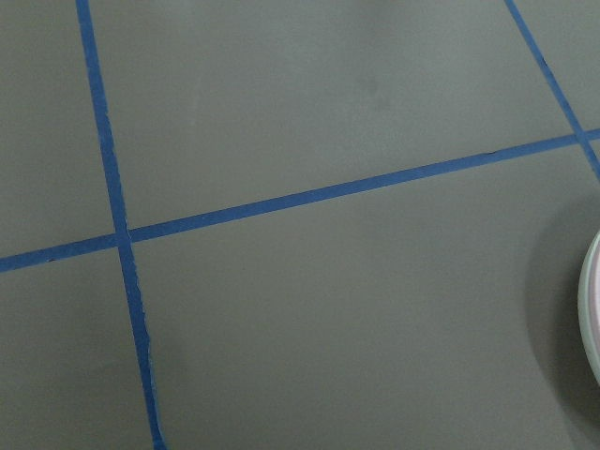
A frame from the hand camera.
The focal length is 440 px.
How far from point (18, 267) is point (457, 40)? Measure in millimetres. Return JSON.
=> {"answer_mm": 412}
the depth at point (483, 332)? Measure in millimetres. Return JSON.
=> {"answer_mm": 326}
Point (18, 267) is how far from the camera? Measure in millimetres. Return JSON.
=> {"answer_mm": 293}
Which is at less depth: point (457, 40) or point (101, 422)? Return JSON.
=> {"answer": "point (101, 422)"}
please estimate depth for point (38, 194)
Measure in millimetres. Return JSON.
=> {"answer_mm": 310}
